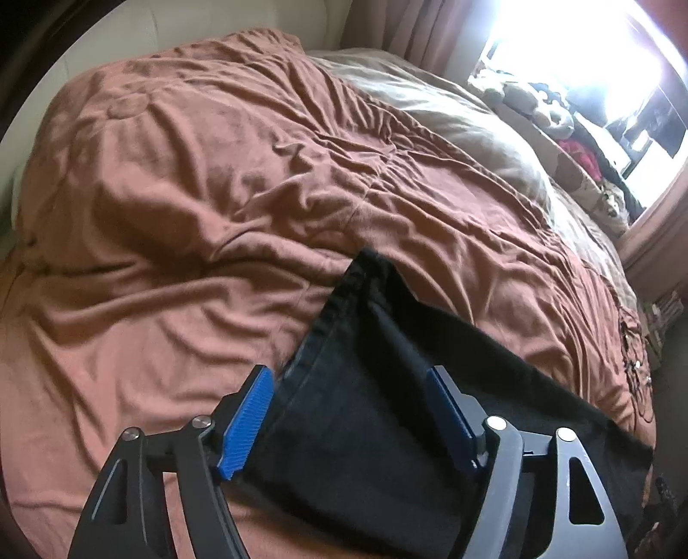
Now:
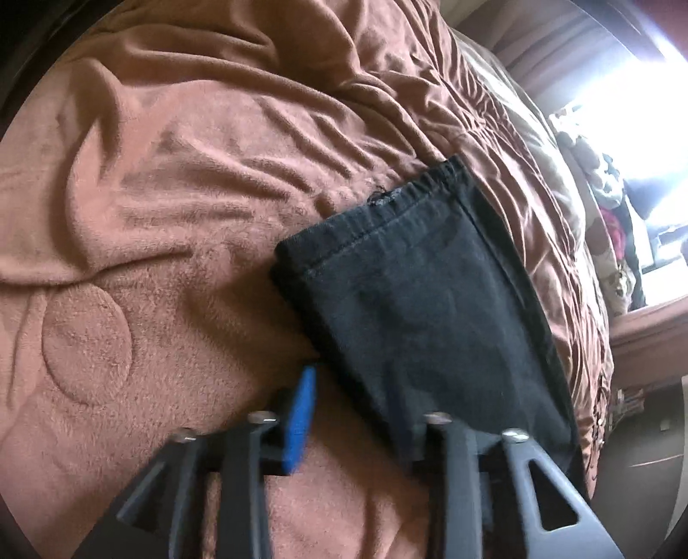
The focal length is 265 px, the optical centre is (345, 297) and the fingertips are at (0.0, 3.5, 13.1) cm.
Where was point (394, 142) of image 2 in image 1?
[281, 285]
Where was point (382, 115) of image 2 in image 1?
[261, 262]
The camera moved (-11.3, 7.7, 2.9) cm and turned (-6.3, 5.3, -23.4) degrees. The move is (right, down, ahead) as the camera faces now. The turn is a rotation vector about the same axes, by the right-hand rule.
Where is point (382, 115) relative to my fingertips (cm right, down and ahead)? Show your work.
Same point in image 1: (261, 262)
Lens distortion: too large to triangulate
Depth ≈ 20.4 cm
Right of the camera ≈ 3.6 cm
Down from the camera ≈ -17.1 cm
From the fingertips = (right, down, depth) - fingertips = (3.6, -17.1, 20.4) - (0.0, 3.5, 13.1) = (3.6, -20.6, 7.3) cm
Is that point where the fingertips would close? no
